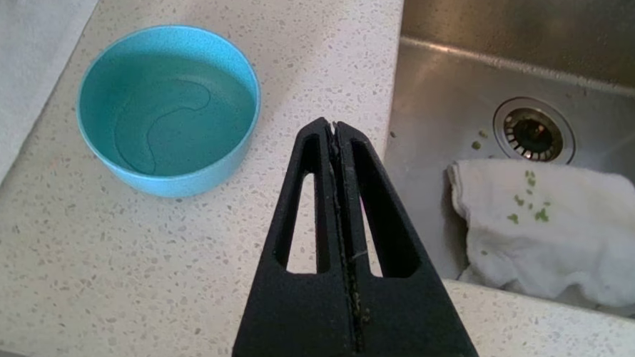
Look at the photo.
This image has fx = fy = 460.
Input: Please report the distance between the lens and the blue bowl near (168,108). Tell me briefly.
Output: 330 mm from the camera.
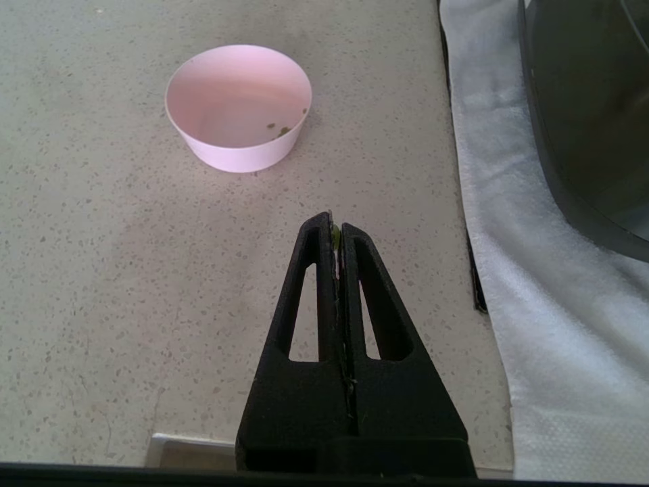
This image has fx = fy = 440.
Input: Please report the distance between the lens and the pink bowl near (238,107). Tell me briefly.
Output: 407 mm from the camera.
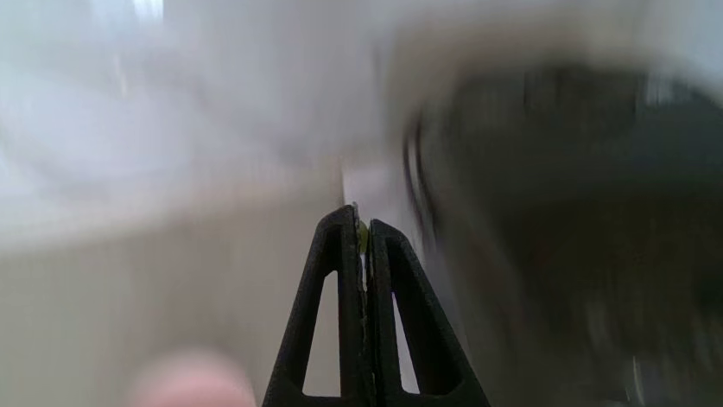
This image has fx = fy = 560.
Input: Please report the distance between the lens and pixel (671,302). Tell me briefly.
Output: 358 mm from the camera.
